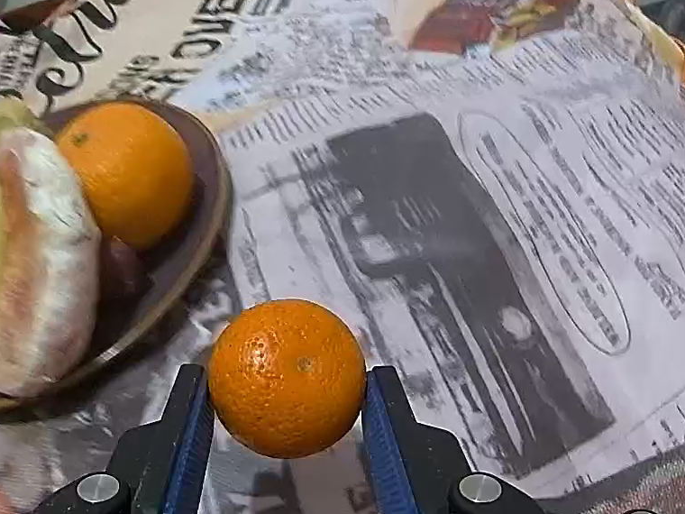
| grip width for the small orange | 0.033 m |
